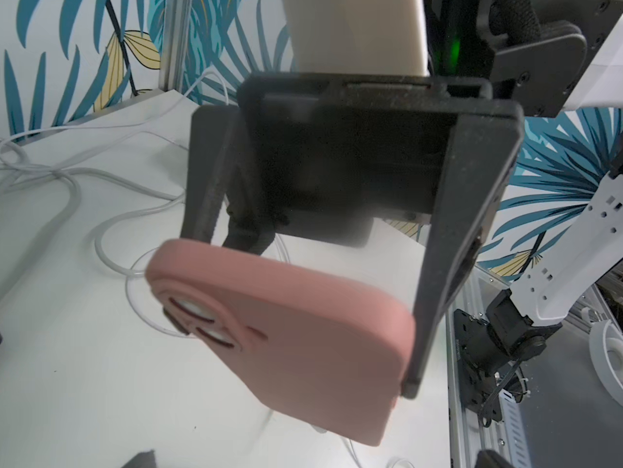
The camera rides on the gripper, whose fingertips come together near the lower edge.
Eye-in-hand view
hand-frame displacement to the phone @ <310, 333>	Left by 0.1 centimeters; up by 4.1 centimeters; forward by 0.3 centimeters.
